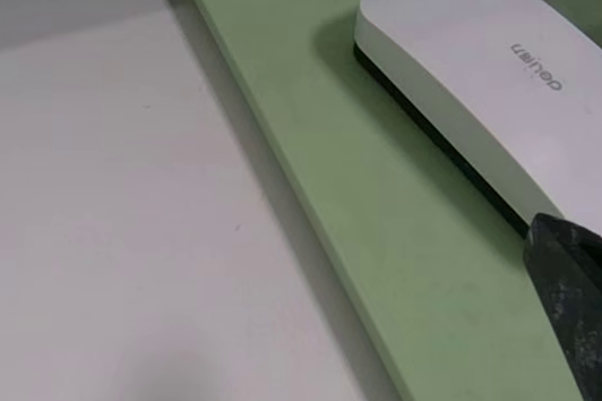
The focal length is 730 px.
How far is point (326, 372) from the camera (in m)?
0.227
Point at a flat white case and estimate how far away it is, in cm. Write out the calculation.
Pixel: (532, 99)
Opposite edges: (467, 166), (592, 41)
Apparent size = sqrt((592 - 467)**2 + (166 - 41)**2) = 177 px
Actual size ~ 6.2 cm
Depth = focal length * actual size / apparent size = 730 * 6.2 / 177 = 25.6 cm
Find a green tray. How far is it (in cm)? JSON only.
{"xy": [379, 297], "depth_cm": 23.6}
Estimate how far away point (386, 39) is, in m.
0.255
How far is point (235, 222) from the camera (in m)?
0.251
